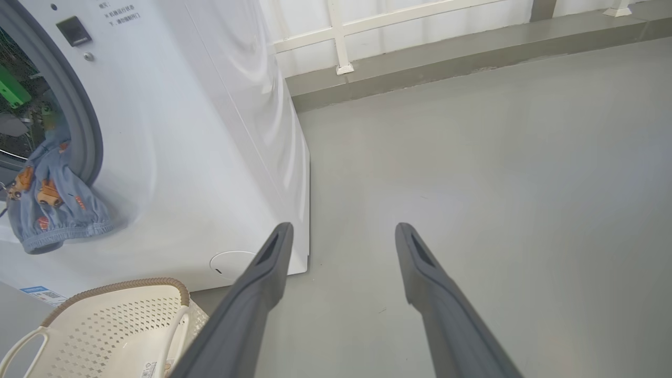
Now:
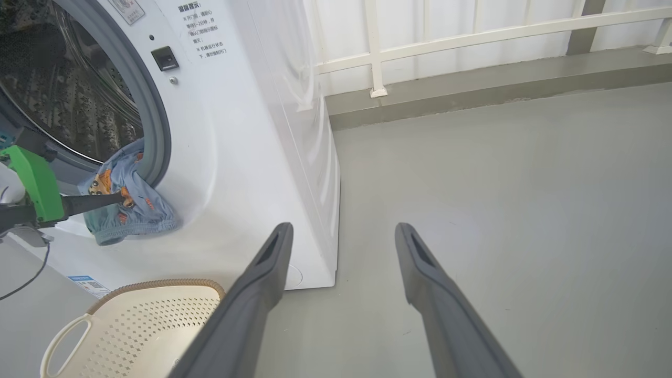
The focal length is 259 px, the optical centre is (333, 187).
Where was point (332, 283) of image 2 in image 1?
[304, 269]
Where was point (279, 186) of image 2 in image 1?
[229, 171]
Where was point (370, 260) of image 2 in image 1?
[343, 241]
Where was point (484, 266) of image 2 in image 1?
[456, 237]
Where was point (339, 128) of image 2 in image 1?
[305, 109]
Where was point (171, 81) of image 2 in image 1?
[86, 57]
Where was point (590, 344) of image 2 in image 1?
[560, 305]
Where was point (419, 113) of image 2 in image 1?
[387, 88]
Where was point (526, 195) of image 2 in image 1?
[494, 163]
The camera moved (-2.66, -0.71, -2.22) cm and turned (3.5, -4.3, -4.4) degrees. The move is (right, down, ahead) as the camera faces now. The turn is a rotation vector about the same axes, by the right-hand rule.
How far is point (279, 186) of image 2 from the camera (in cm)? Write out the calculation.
In image 1: (229, 171)
Lens distortion: small
Corrected for the turn = (229, 171) rotated by (-3.5, 4.3, 4.4) degrees = (252, 180)
Disparity in x = 252 - 279 = -27 px
Pixels from centre = 252 - 333 = -81 px
Depth = (focal length × move right - pixels from centre × move ahead) / disparity = (259 × (-2.66) - (-81) × (-2.22)) / (-27) = (-688.94 - 179.82) / (-27) = -868.76 / (-27) = 32.2 cm
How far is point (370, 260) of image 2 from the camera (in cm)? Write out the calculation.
In image 1: (343, 241)
Lens distortion: small
Corrected for the turn = (343, 241) rotated by (-3.5, 4.3, 4.4) degrees = (358, 259)
Disparity in x = 358 - 370 = -12 px
Pixels from centre = 358 - 333 = 25 px
Depth = (focal length × move right - pixels from centre × move ahead) / disparity = (259 × (-2.66) - 25 × (-2.22)) / (-12) = (-688.94 - (-55.5)) / (-12) = -633.44 / (-12) = 52.8 cm
